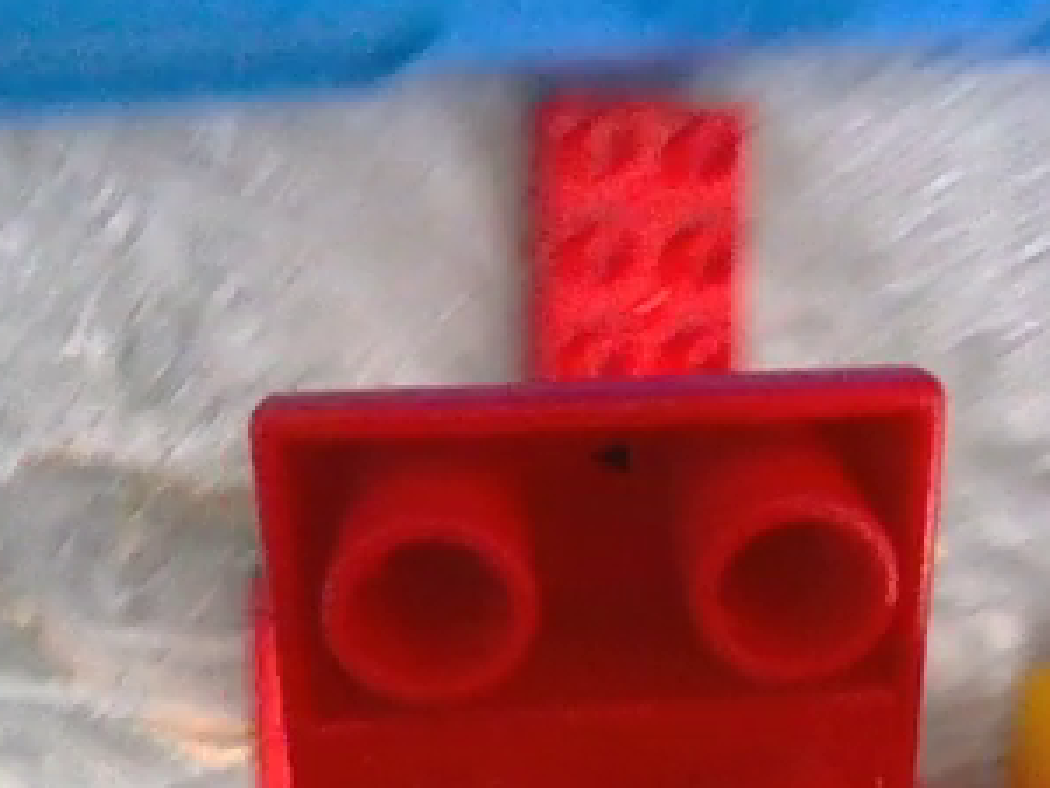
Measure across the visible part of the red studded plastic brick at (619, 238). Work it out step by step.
Physical size: about 3.1 cm
Endpoints: (534, 235), (737, 244)
Size in the image = sqrt((737 - 534)^2 + (244 - 235)^2) = 203 px
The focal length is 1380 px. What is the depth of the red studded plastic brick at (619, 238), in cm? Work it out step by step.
Depth = focal length * physical size / size in the image = 1380 * 3.1 / 203 = 21.1 cm
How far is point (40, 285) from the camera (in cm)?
20.4
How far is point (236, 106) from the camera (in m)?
0.208
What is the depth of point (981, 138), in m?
0.242
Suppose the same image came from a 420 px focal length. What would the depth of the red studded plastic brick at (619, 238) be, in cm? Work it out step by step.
Depth = focal length * physical size / size in the image = 420 * 3.1 / 203 = 6.4 cm
